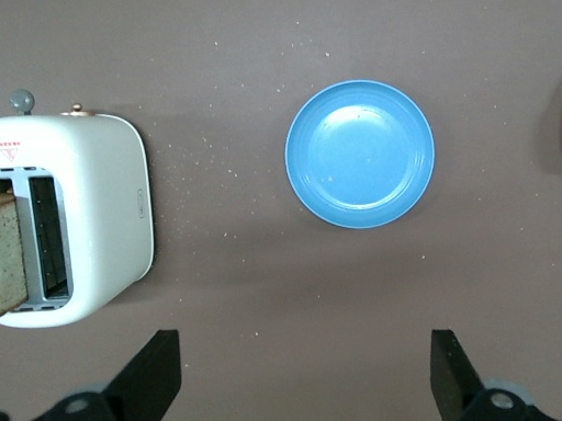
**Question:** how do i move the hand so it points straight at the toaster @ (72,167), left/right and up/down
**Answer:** Left: 25.2 centimetres, up: 5.0 centimetres

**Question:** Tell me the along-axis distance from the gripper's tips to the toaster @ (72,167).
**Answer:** ~26.5 centimetres

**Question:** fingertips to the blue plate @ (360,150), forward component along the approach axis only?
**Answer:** ~42.5 centimetres

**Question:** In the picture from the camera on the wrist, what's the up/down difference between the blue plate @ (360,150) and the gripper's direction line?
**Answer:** Up: 6.2 centimetres

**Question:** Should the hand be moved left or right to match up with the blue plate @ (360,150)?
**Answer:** Right

